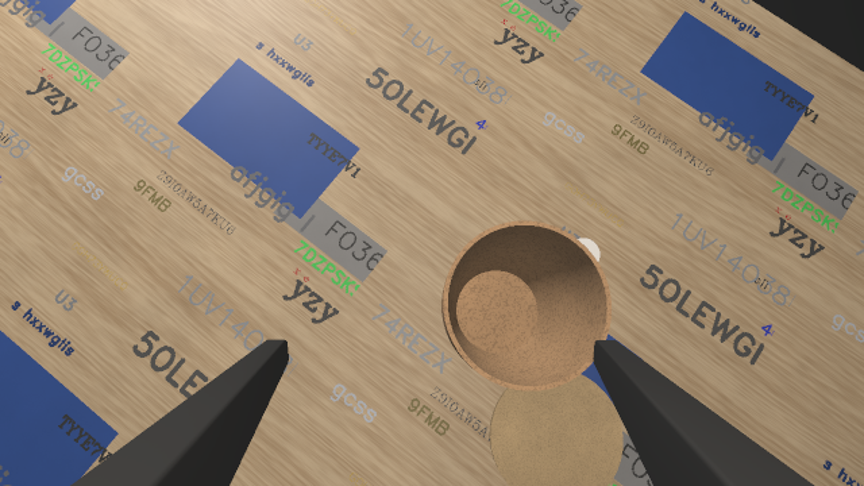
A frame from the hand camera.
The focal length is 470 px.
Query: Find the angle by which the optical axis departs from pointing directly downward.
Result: Approximately 11°
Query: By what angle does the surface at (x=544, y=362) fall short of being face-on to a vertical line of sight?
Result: Approximately 84°
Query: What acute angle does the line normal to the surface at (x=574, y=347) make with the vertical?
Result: Approximately 87°
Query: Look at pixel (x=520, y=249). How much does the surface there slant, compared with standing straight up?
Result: Approximately 7°
